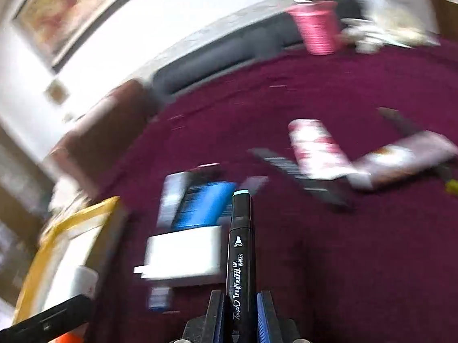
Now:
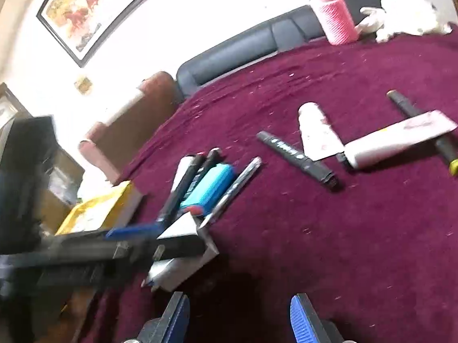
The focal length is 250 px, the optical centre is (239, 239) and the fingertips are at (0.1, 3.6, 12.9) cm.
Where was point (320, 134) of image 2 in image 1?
[317, 153]
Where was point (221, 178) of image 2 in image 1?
[219, 199]
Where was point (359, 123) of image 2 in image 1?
[354, 140]
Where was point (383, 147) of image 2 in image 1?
[388, 170]
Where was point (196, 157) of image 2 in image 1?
[184, 173]
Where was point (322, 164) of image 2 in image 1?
[325, 184]
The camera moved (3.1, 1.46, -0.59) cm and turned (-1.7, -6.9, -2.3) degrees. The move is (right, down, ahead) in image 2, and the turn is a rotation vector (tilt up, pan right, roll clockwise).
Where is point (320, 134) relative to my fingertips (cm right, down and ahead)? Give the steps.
In image 1: (317, 153)
Lens distortion: significant, but it mostly cancels in the depth
Corrected for the turn = (317, 153) rotated by (1.7, 6.9, 2.3) degrees = (356, 144)
Shift in x = 356 - 320 = 36 px
Pixels from centre = 356 - 239 = 117 px
Depth = (focal length × move right - pixels from centre × move ahead) / shift = (250 × 3.1 - 117 × (-0.59)) / 36 = (775 - (-69.03)) / 36 = 844.03 / 36 = 23.4 cm
Right of the camera ≈ 8.4 cm
Down from the camera ≈ -10.9 cm
From the fingertips = (right, down, depth) - fingertips = (8.4, -10.9, 23.4) - (0.1, 3.6, 12.9) = (8.3, -14.5, 10.5) cm
Between the fingers? no
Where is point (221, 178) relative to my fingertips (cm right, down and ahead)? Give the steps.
In image 1: (219, 199)
Lens distortion: small
Corrected for the turn = (219, 199) rotated by (1.7, 6.9, 2.3) degrees = (251, 191)
Shift in x = 251 - 221 = 30 px
Pixels from centre = 251 - 239 = 12 px
Depth = (focal length × move right - pixels from centre × move ahead) / shift = (250 × 3.1 - 12 × (-0.59)) / 30 = (775 - (-7.08)) / 30 = 782.08 / 30 = 26.1 cm
Right of the camera ≈ -1.9 cm
Down from the camera ≈ -6.6 cm
From the fingertips = (right, down, depth) - fingertips = (-1.9, -6.6, 26.1) - (0.1, 3.6, 12.9) = (-2.0, -10.2, 13.2) cm
Between the fingers? no
